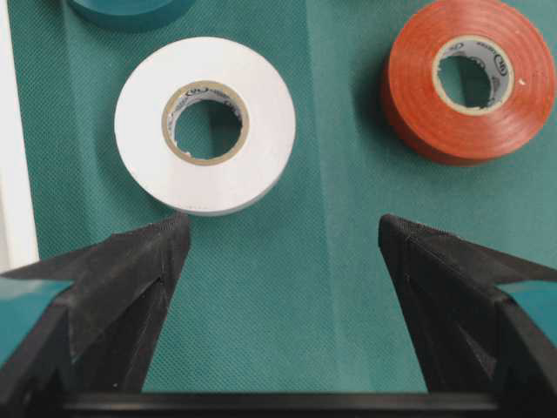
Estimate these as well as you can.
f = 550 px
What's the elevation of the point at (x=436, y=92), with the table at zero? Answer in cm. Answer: 2.0 cm.
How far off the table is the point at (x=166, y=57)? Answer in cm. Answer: 1.9 cm.
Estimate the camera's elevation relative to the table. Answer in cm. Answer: 24.5 cm.
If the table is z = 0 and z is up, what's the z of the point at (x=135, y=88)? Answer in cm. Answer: 1.9 cm.
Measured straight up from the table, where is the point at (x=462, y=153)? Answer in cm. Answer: 2.0 cm.
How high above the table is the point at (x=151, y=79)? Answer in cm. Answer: 1.9 cm.
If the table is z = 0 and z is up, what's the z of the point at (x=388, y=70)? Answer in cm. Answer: 1.9 cm.
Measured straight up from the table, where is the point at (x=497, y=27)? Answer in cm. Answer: 2.0 cm.
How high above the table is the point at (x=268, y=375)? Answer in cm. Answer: 0.0 cm.
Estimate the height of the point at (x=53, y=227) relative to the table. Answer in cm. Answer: 0.0 cm.
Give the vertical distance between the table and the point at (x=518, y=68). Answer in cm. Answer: 2.1 cm.
